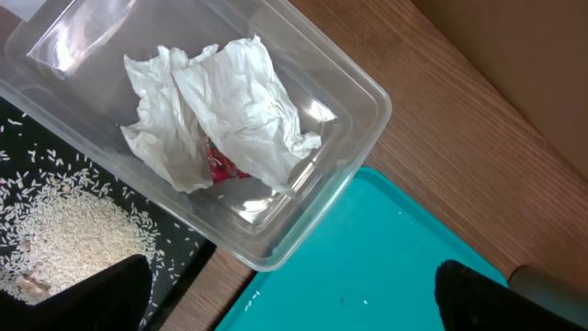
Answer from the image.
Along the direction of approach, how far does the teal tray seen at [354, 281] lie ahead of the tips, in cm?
19
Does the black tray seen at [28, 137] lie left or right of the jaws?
left
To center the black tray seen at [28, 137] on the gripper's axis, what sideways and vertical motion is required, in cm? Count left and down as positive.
[27, 3]
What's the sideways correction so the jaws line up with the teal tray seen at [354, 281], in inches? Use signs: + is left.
-3
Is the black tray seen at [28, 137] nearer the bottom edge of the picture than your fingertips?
no
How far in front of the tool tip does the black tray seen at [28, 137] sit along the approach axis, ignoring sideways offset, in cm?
20
